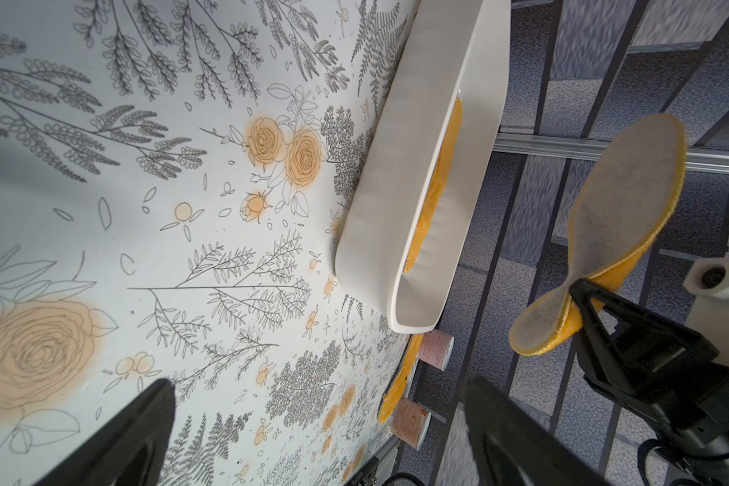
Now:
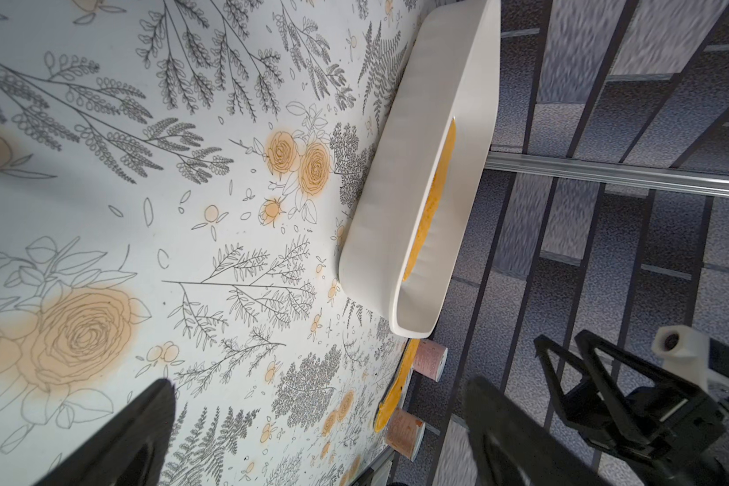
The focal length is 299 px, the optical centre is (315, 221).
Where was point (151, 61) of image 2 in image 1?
[94, 38]
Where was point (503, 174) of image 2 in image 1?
[512, 156]
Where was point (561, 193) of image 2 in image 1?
[574, 175]
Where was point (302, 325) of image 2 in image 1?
[296, 323]
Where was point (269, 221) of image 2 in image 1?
[253, 217]
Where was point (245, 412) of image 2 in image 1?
[236, 416]
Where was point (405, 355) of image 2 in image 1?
[409, 345]
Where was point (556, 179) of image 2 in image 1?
[569, 161]
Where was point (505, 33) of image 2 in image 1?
[516, 4]
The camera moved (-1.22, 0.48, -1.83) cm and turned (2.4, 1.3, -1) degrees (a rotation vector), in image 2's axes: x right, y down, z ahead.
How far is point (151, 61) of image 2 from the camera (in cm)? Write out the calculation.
Match in image 1: (94, 38)
Lens distortion: small, but non-square pixels can throw off triangulation
Depth by eye ≈ 13.0 cm
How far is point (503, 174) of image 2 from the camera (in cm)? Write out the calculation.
Match in image 1: (512, 156)
Lens distortion: small
Without the rotation = (512, 156) rotated by (-2.4, -1.3, 1) degrees = (502, 173)
Shift in x = 502 - 503 = -1 px, too small to triangulate
Depth by eye ≈ 83.4 cm
